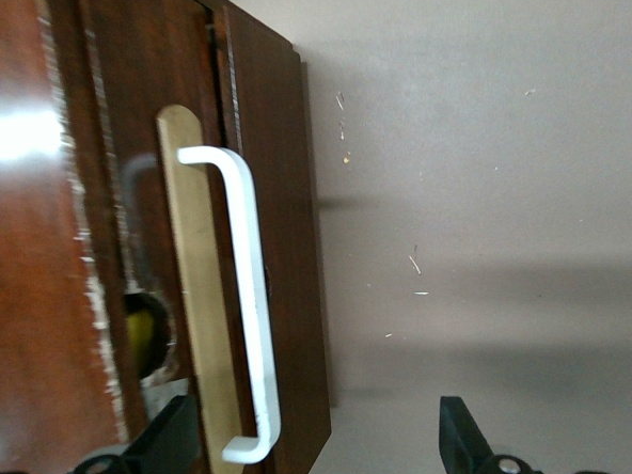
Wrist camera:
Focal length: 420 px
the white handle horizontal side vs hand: left
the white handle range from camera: 8.5 inches
